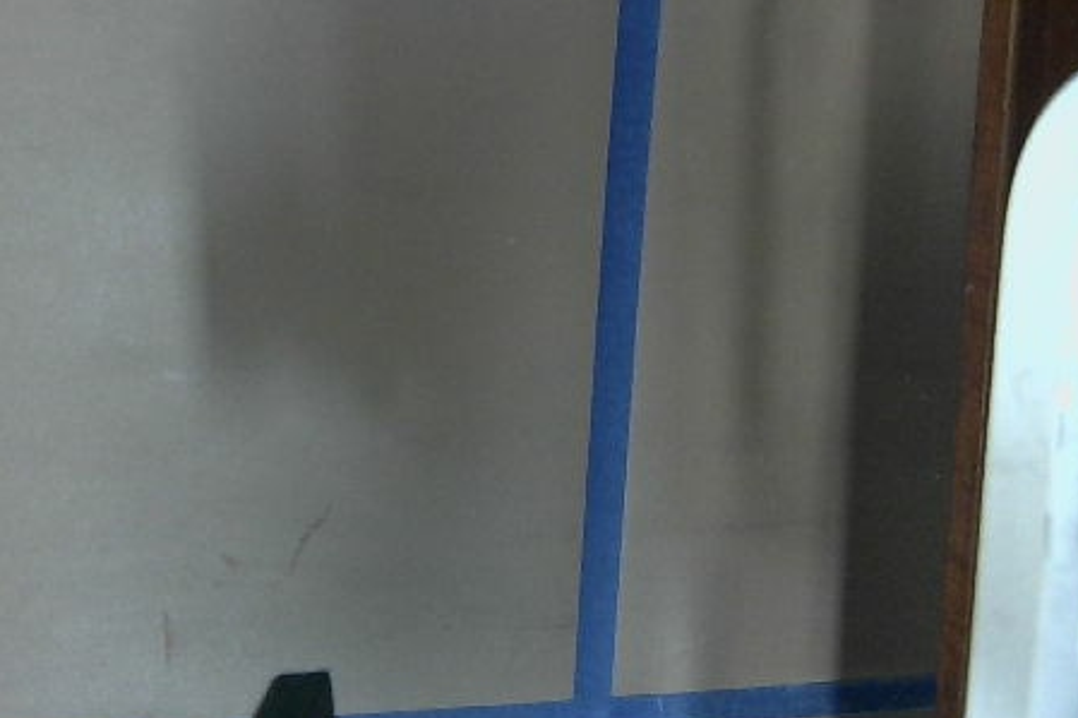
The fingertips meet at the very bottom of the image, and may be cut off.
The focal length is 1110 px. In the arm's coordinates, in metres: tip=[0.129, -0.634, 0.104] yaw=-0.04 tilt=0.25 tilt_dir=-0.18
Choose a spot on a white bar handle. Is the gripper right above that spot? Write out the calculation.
White bar handle: pixel (1067, 431)
Spot straight below the gripper: (517, 467)
Gap right in the image ≈ 0.039 m
Gap up in the image ≈ 0.044 m
Image right, in the arm's axes = (cos(yaw), sin(yaw)) = (cos(-0.04), sin(-0.04)) = (0.999, -0.040)
Image up, in the arm's axes = (-sin(yaw), cos(yaw)) = (0.040, 0.999)
Move = gap right × image right + gap up × image up = 0.039 × (0.999, -0.040) + 0.044 × (0.040, 0.999) = (0.041, 0.042) m
Goal = tip + move = (0.129, -0.634) + (0.041, 0.042) = (0.170, -0.592) m
Length of the move = √(0.041² + 0.042²) = 0.059 m
Lined up (within 0.02 m)? 0.059 ≥ 0.02, so no
